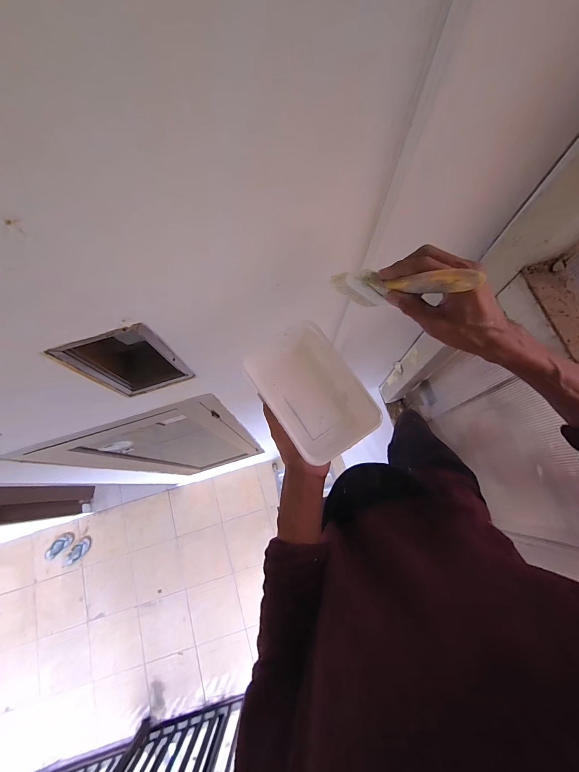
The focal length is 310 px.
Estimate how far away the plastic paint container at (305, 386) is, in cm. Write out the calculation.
Edges: (277, 339), (352, 447)
True size across the view ≈ 17.4 cm
Size in pixels = √((352 - 277)² + (447 - 339)²) = 131 px
Distance from the camera = focal length × true size / size in pixels = 310 × 17.4 / 131 = 41.2 cm
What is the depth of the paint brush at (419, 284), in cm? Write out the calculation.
Edges: (331, 285), (482, 281)
True size across the view ≈ 16.1 cm
Size in pixels = √((482 - 331)² + (285 - 281)²) = 151 px
Distance from the camera = focal length × true size / size in pixels = 310 × 16.1 / 151 = 33.1 cm
